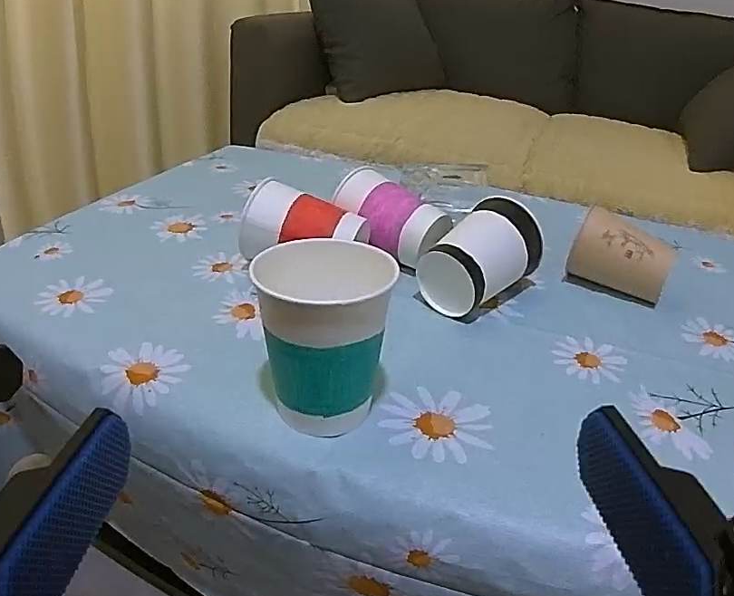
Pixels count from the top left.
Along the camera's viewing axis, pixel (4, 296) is 15.7 inches out.
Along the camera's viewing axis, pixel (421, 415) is 12.6 inches out.
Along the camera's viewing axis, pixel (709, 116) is 37.5 inches out.
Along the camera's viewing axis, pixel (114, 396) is 12.8 inches out.
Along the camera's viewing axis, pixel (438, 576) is 10.3 inches out.
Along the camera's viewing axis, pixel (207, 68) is 50.5 inches out.
